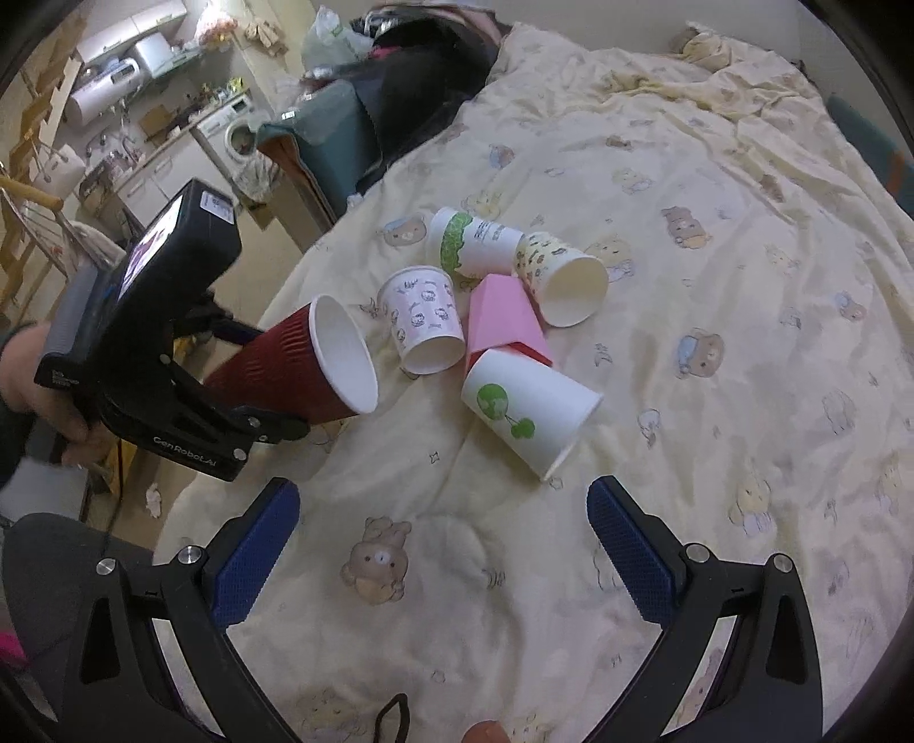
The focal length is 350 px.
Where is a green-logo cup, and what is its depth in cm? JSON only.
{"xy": [526, 409], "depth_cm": 21.1}
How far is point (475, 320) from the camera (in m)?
0.270
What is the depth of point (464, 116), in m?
0.504
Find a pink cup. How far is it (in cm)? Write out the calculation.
Position in the image: (503, 320)
Opposite edges: (467, 325), (537, 318)
Size in pixels = √((537 − 467)² + (325 − 318)²) = 70 px
Actual size ≈ 5.4 cm
Distance from the camera = focal length × actual size ÷ size in pixels = 350 × 5.4 ÷ 70 = 27.0 cm
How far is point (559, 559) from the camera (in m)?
0.210
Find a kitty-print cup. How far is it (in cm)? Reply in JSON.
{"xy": [426, 320], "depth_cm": 26.7}
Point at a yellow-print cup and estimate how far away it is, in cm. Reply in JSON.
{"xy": [560, 275], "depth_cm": 25.7}
